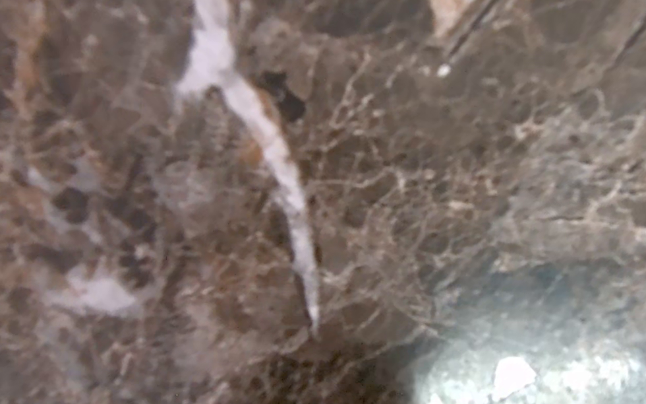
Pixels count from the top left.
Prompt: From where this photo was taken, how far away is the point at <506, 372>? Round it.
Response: about 9 centimeters

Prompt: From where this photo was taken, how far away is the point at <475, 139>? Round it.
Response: about 8 centimeters

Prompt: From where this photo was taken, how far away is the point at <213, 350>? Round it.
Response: about 9 centimeters

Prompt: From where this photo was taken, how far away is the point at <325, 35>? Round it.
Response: about 8 centimeters

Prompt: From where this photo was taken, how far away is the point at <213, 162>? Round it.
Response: about 8 centimeters

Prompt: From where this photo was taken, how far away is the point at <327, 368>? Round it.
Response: about 9 centimeters

